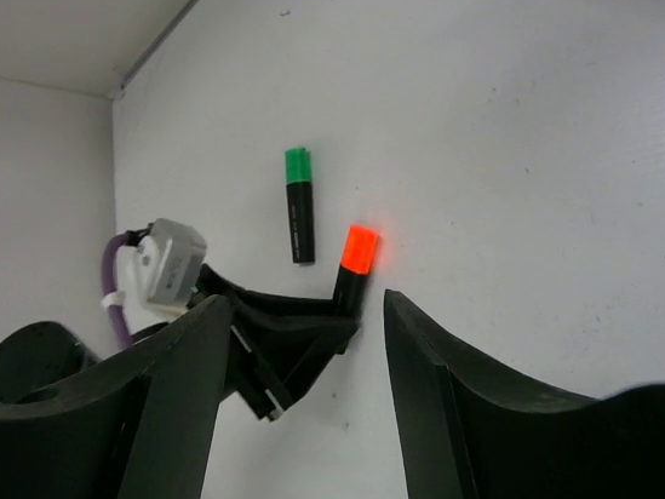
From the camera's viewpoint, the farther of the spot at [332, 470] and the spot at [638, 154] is the spot at [332, 470].
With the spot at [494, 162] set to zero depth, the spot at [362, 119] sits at 8.5 cm.
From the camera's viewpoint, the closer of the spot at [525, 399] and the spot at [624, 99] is the spot at [525, 399].
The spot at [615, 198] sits 25.3 cm from the camera.
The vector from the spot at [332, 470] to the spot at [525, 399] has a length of 38.3 cm.
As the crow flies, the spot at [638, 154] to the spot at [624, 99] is 3.0 cm.
